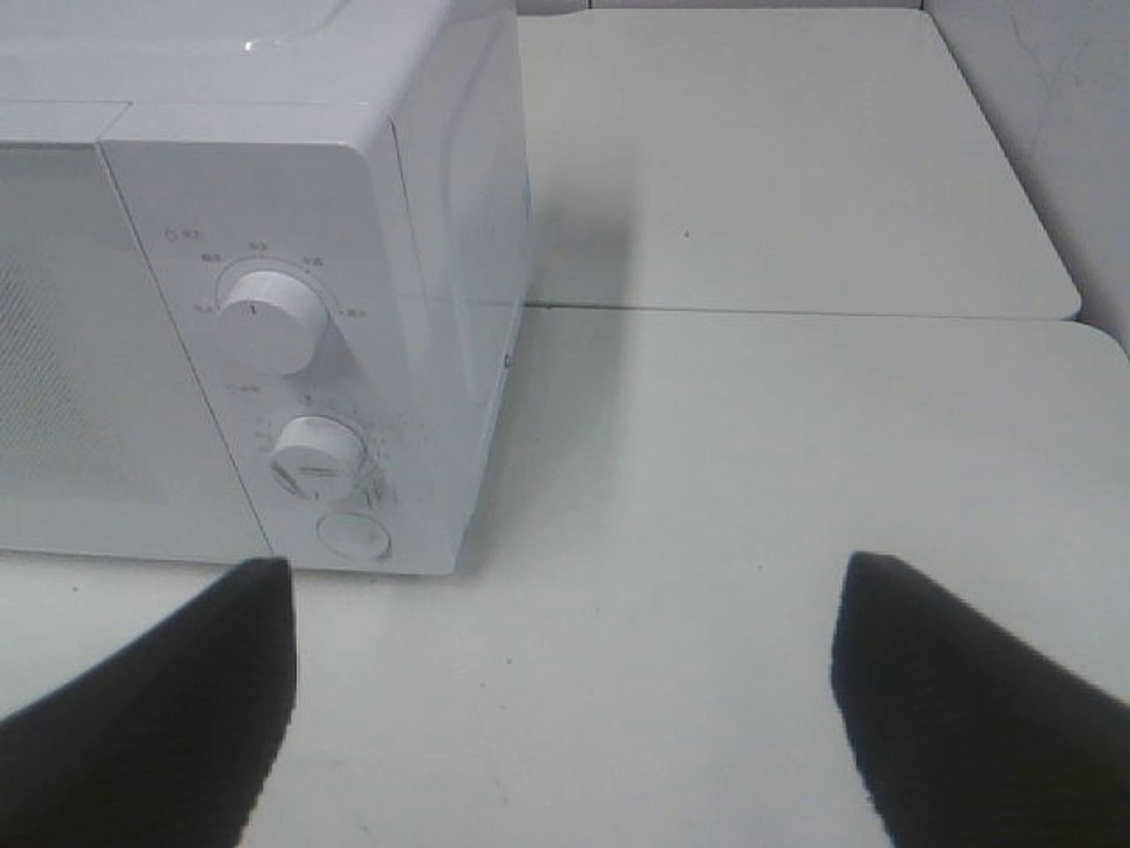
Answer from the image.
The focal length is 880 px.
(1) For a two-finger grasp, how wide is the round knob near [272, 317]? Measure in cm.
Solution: 3.5 centimeters
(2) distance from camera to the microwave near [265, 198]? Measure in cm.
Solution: 30.6 centimeters
